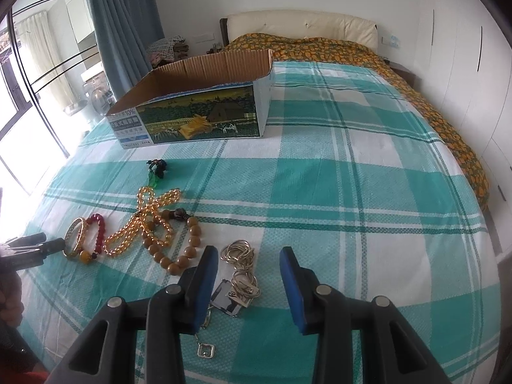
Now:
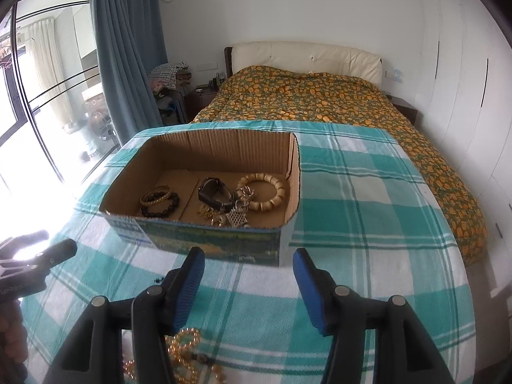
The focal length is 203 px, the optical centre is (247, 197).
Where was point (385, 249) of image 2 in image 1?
[364, 131]
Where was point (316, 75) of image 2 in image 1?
[311, 40]
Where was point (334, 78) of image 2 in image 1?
[329, 43]
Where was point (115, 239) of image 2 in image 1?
[116, 149]
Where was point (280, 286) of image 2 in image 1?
[262, 150]
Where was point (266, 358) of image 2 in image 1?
[246, 209]
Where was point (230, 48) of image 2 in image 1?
[225, 19]
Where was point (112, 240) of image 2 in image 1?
[114, 151]
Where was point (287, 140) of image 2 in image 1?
[266, 56]
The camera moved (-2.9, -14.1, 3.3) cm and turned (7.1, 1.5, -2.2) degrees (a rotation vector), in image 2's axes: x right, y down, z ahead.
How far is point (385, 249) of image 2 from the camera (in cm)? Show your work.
Match in image 1: (364, 131)
Lens distortion: too large to triangulate
Estimated depth ≈ 24.7 cm
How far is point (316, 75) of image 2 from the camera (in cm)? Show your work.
Match in image 1: (311, 40)
Lens distortion: too large to triangulate
Estimated depth ≈ 162.8 cm
